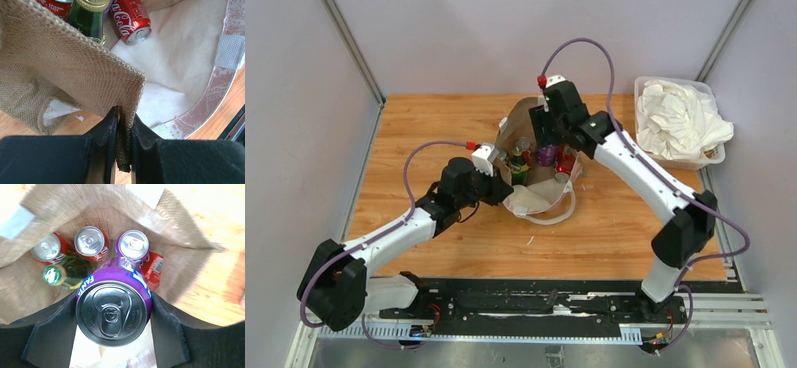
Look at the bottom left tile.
Of the green bottle near (53, 275) and the upright purple Fanta can near (113, 312), the one with the larger depth is the green bottle.
The camera is separated from the spot at (200, 316) by thirty-nine centimetres.
The front-to-back separation from the spot at (200, 322) back to the bag near (95, 207) is seventeen centimetres.
The z-distance from the camera to the spot at (74, 234) is thirty-one centimetres.
The image puts the spot at (125, 202) at a depth of twenty-two centimetres.
From where the picture was taken, the spot at (27, 285) is about twenty-three centimetres away.
